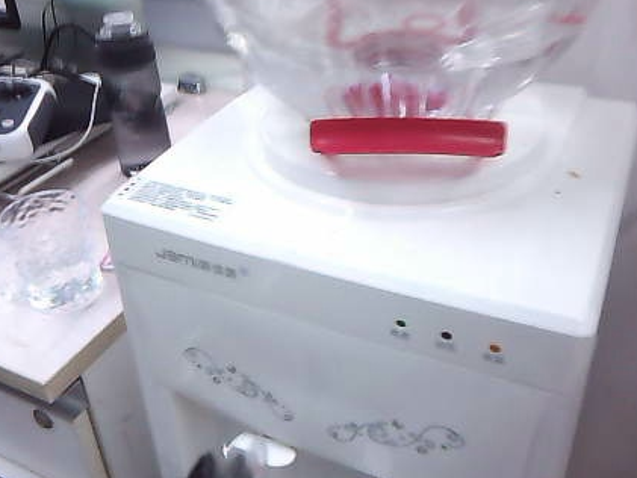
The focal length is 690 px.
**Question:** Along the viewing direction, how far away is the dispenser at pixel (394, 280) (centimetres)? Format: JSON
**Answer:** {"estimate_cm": 36.2}

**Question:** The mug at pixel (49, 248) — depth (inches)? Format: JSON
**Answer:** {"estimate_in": 28.9}

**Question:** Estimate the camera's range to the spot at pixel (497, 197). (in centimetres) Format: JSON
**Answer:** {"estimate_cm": 41.3}

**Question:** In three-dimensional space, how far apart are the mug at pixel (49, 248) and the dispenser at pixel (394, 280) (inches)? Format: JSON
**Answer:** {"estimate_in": 19.6}

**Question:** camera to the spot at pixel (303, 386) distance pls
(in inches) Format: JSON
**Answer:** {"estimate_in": 16.8}

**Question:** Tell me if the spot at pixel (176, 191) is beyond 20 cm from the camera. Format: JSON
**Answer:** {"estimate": true}

